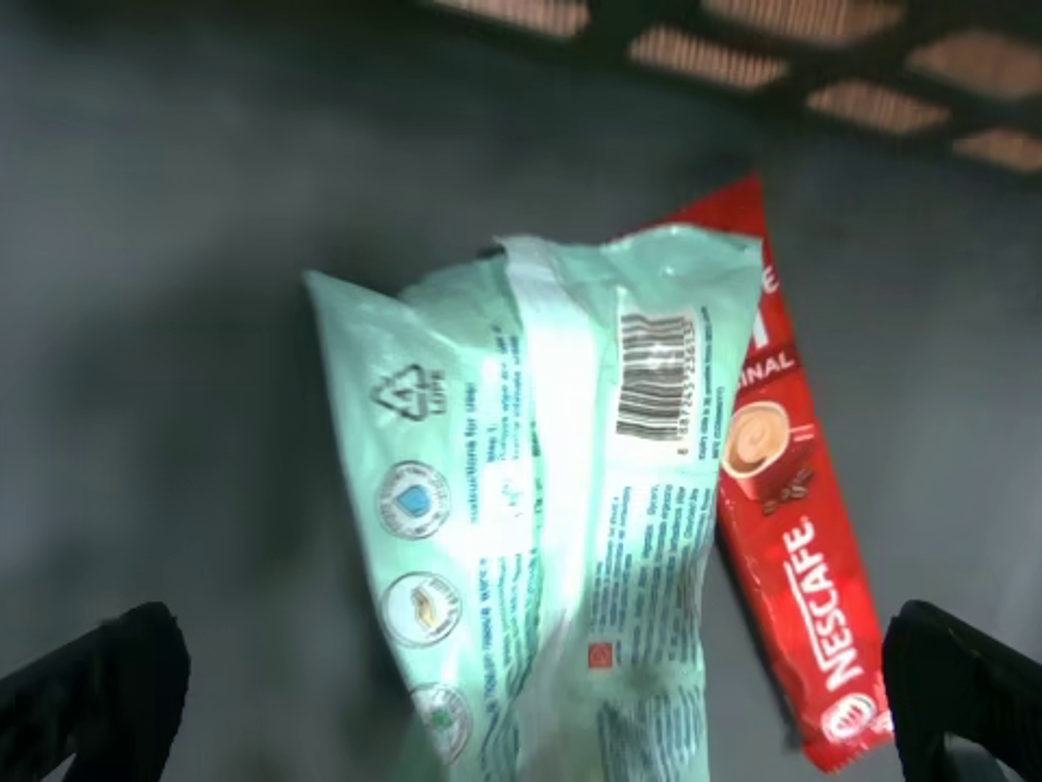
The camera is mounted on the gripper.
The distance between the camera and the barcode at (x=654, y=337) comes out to 12.5 cm.
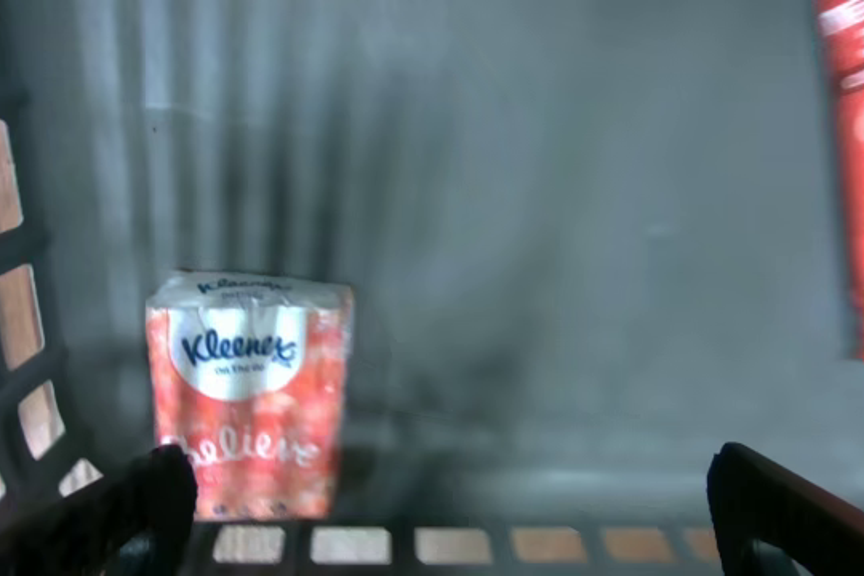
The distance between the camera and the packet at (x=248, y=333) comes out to 13.9 cm.
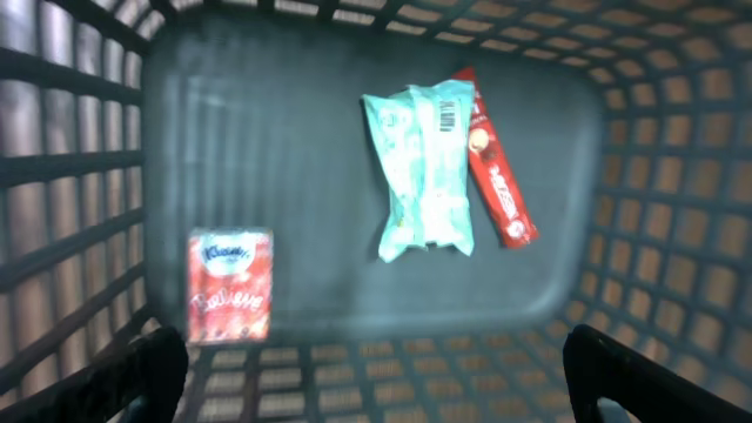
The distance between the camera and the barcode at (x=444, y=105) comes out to 27.1 cm.
